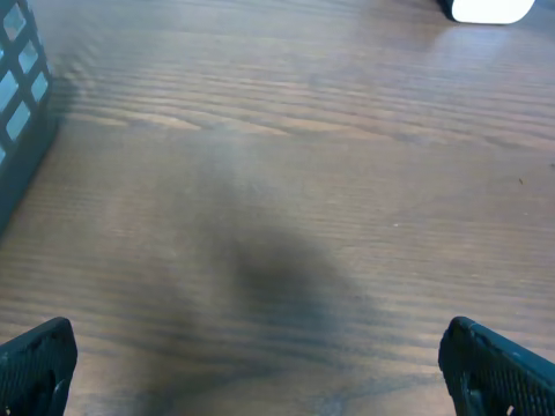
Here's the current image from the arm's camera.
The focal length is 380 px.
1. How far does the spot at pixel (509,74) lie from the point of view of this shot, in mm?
approx. 385 mm
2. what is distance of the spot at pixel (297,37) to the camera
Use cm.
approx. 39.0 cm
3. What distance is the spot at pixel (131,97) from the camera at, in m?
approx. 0.315 m
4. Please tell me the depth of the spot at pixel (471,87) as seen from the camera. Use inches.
approx. 14.5 in
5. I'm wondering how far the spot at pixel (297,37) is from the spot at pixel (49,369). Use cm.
approx. 38.2 cm
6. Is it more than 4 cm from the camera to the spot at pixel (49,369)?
yes
